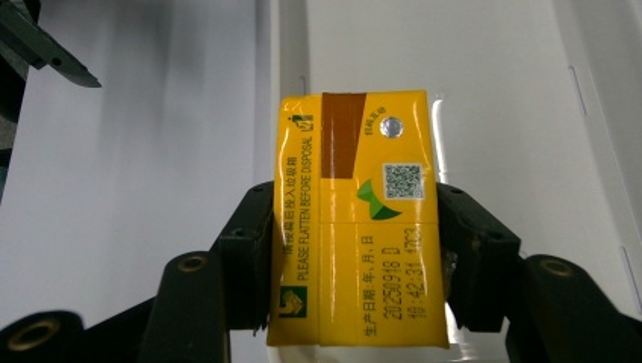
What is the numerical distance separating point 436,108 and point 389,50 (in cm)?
5.1

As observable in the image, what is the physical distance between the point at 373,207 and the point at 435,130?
0.486 feet

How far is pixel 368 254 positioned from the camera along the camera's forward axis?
0.069 m

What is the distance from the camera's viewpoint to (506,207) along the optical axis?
186mm

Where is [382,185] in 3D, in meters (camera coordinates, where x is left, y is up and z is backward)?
(-0.014, -0.001, -0.072)

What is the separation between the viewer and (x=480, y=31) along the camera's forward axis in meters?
0.221

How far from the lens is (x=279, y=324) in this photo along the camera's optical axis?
0.222ft

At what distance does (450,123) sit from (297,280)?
0.551 ft

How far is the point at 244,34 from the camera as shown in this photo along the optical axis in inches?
8.90

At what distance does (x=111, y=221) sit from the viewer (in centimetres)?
19.0

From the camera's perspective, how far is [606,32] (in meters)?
0.194

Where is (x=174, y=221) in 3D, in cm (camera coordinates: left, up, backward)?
(8.4, -2.3, -19.0)

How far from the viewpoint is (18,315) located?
17.6cm

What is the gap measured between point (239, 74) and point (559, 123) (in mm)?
203

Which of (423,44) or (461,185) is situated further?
(423,44)

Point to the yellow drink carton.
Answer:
(356, 220)

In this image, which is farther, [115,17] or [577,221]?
[115,17]

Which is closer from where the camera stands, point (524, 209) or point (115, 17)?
point (524, 209)
